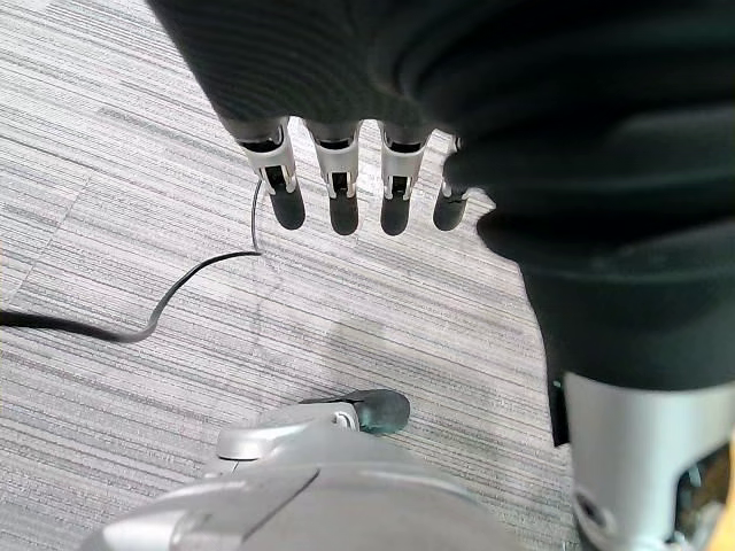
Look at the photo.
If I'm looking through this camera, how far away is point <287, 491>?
16.5cm
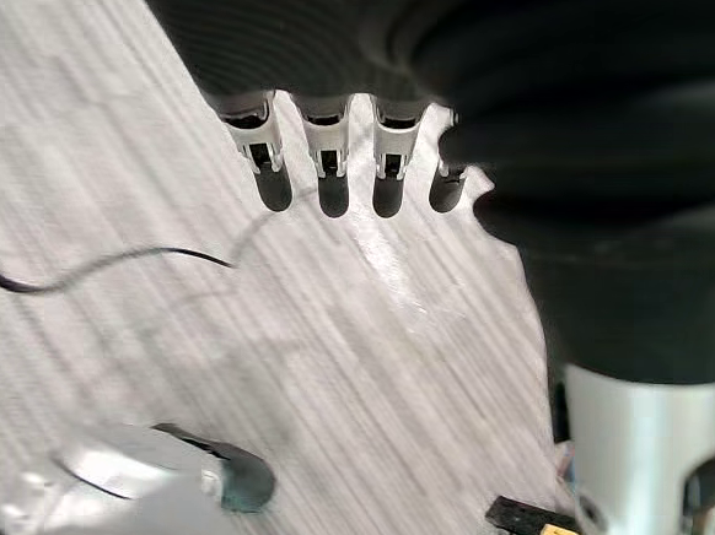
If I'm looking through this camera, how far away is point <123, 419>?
47.6cm
